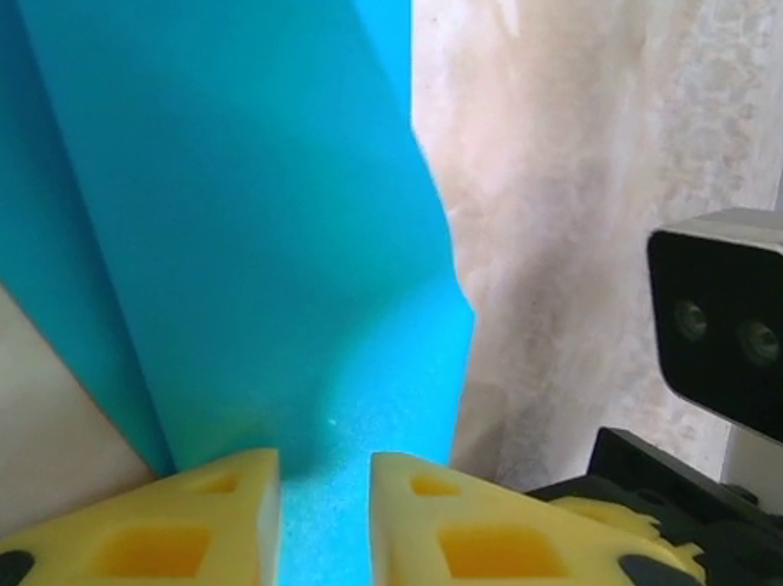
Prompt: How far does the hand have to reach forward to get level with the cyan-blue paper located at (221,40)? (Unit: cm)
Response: 0.6 cm.

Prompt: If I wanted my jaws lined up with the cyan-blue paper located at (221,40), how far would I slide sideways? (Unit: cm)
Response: Left by 1.2 cm.

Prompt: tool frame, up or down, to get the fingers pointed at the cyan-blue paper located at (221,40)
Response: Up.

